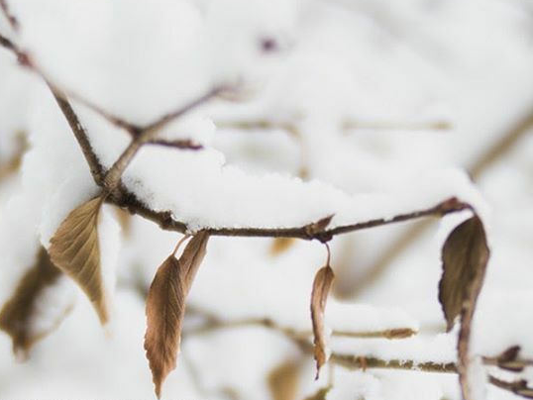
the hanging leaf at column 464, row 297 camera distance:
19.2 centimetres.
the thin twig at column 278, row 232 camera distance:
21.1 centimetres.
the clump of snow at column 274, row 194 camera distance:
22.4 centimetres.
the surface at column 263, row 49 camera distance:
15.7 centimetres.
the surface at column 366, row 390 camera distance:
25.3 centimetres.
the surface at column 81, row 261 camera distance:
21.1 centimetres.
